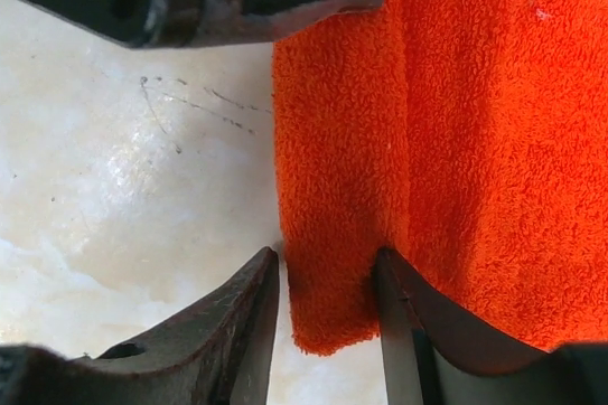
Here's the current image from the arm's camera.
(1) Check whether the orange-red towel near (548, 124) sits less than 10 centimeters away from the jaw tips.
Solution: yes
